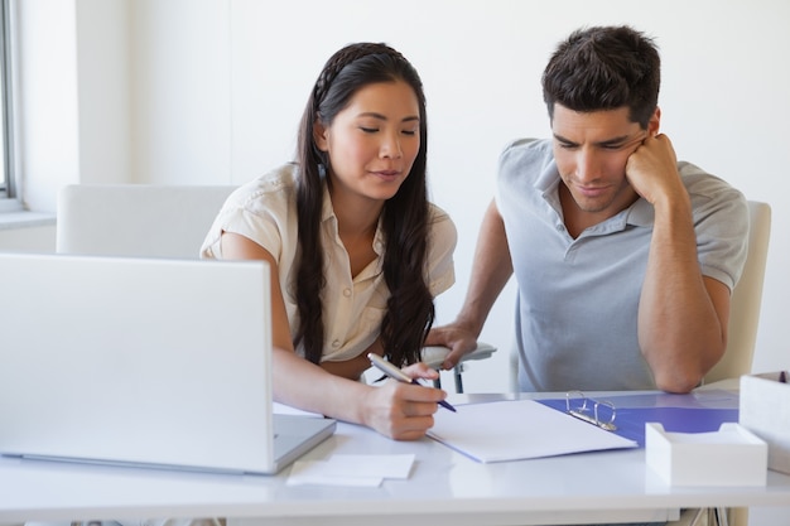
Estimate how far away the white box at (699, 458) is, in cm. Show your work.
Opposite edges: (645, 454), (767, 455)
Physical size ≈ 13.2 cm
Size in pixels = sqrt((767 - 645)^2 + (455 - 454)^2) = 122 px
Focal length ≈ 1770 px
Depth = focal length * physical size / size in pixels = 1770 * 13.2 / 122 = 191.5 cm
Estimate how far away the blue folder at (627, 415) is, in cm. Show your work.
Opposite edges: (538, 401), (736, 395)
Physical size ≈ 24.8 cm
Size in pixels = sqrt((736 - 538)^2 + (401 - 395)^2) = 198 px
Depth = focal length * physical size / size in pixels = 1770 * 24.8 / 198 = 221.7 cm
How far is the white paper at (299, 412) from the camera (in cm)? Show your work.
Opposite edges: (272, 408), (322, 415)
Physical size ≈ 6.2 cm
Size in pixels = sqrt((322 - 272)^2 + (415 - 408)^2) = 50 px
Depth = focal length * physical size / size in pixels = 1770 * 6.2 / 50 = 219.5 cm
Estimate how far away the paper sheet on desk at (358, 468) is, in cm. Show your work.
Opposite edges: (290, 471), (412, 470)
Physical size ≈ 13.3 cm
Size in pixels = sqrt((412 - 290)^2 + (471 - 470)^2) = 122 px
Depth = focal length * physical size / size in pixels = 1770 * 13.3 / 122 = 193.0 cm
